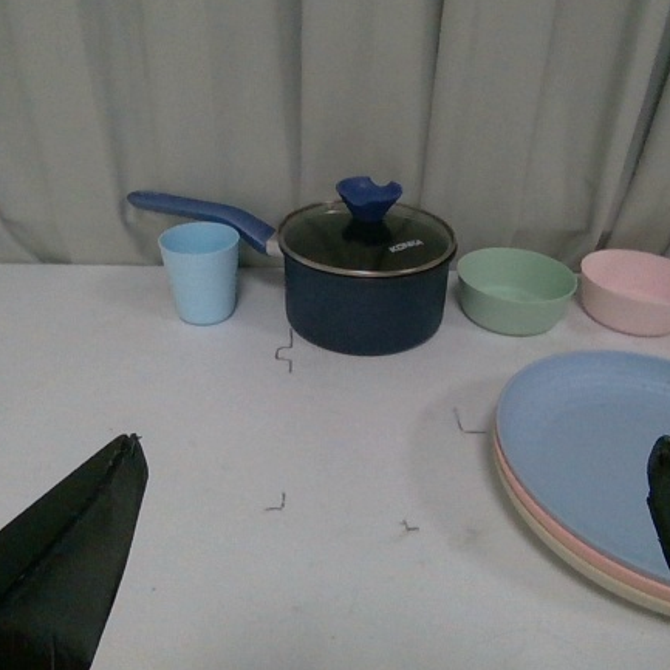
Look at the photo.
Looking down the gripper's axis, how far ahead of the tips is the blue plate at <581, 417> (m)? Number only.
0.297
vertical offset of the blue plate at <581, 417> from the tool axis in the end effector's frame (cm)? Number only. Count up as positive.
-24.3
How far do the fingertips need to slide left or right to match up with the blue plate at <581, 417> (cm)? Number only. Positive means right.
19.0
